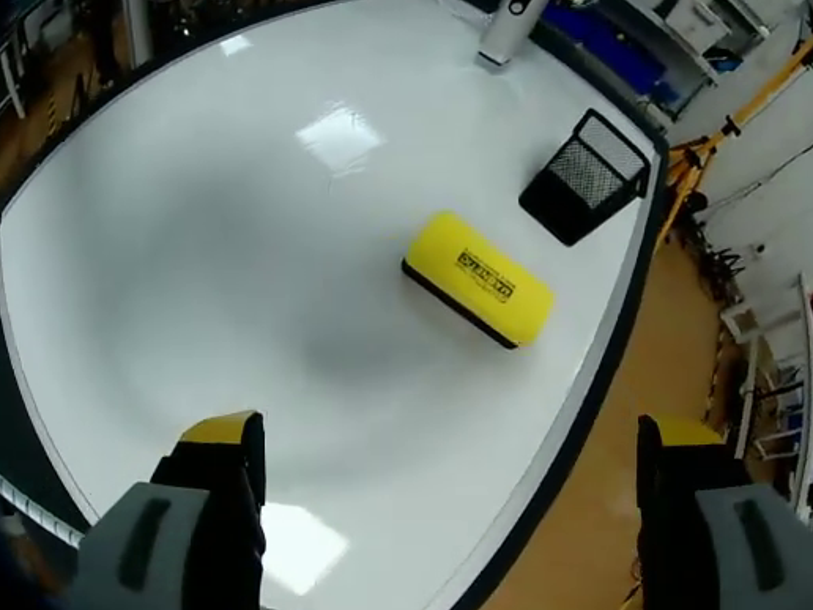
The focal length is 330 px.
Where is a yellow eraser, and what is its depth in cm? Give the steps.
Position in the image: (451, 259)
Edges: (418, 235), (540, 326)
Apparent span = √((540 − 418)² + (326 − 235)²) = 152 px
Actual span ≈ 10.8 cm
Distance from the camera = focal length × actual span / apparent span = 330 × 10.8 / 152 = 23.4 cm
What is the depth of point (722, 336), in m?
1.709
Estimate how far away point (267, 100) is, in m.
0.260
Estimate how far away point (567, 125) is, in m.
0.416
